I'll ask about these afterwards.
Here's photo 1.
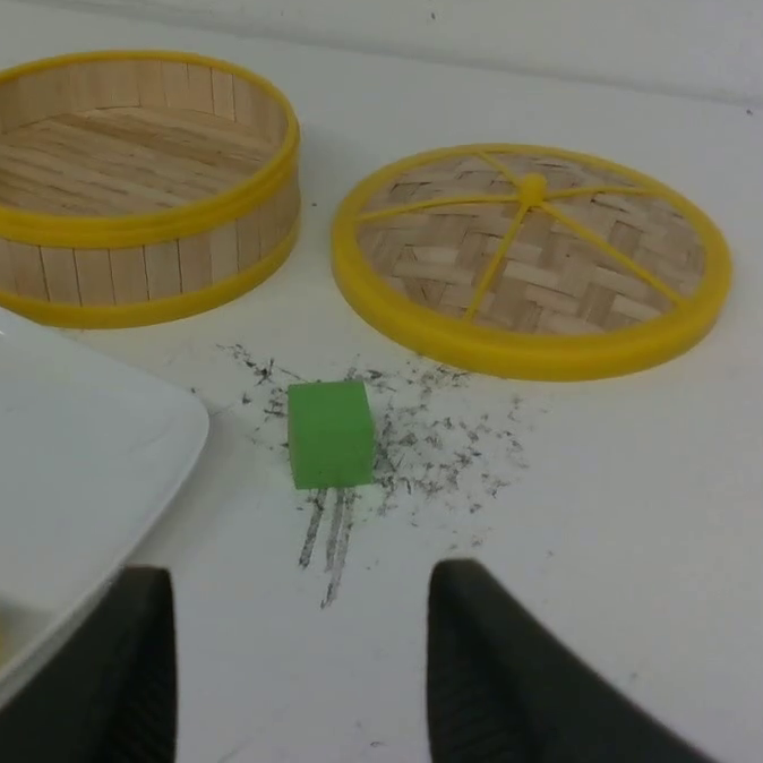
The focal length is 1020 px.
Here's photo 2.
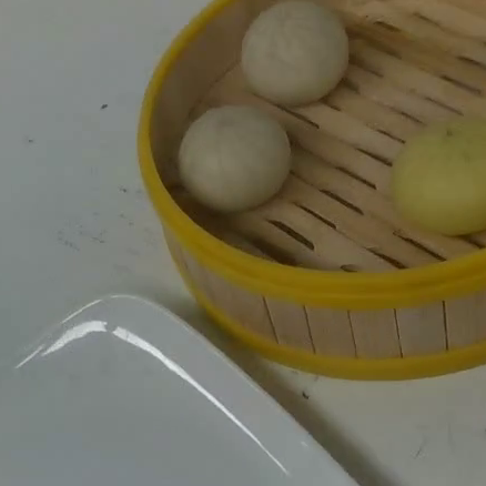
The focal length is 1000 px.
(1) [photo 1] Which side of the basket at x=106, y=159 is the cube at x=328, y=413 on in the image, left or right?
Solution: right
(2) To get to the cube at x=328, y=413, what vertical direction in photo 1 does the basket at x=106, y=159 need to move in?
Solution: down
